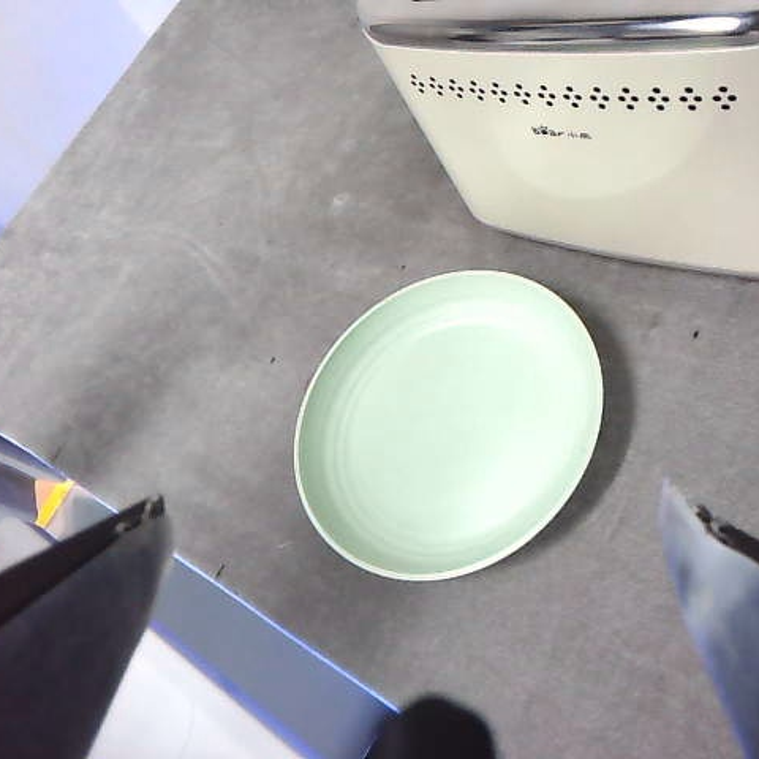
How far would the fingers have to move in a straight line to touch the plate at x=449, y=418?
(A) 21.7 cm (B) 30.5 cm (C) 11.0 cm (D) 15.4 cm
(B) 30.5 cm
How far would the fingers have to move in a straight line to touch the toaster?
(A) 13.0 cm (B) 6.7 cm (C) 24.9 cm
(C) 24.9 cm
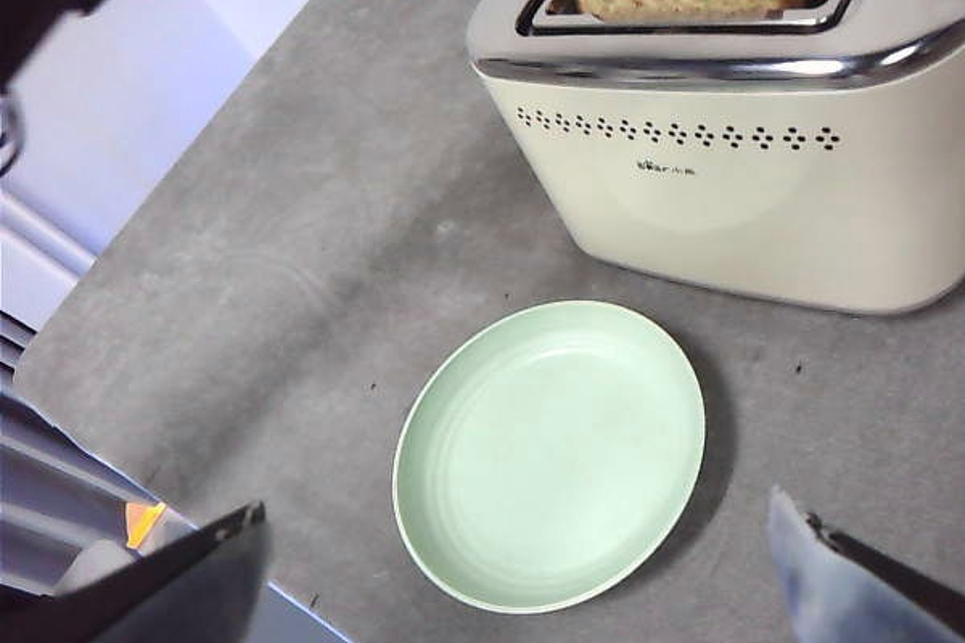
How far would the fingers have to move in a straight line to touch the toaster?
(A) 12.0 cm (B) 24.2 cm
(B) 24.2 cm
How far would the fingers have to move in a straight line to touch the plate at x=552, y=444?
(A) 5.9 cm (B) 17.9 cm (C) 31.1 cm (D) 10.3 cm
(C) 31.1 cm
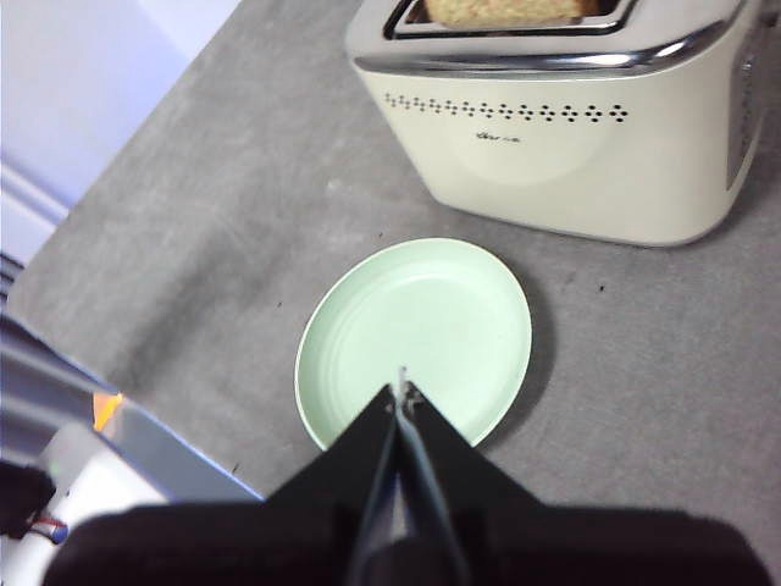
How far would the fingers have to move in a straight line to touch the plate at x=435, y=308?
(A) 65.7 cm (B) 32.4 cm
(B) 32.4 cm
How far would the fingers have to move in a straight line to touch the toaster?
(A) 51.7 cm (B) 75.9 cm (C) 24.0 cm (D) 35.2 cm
(C) 24.0 cm
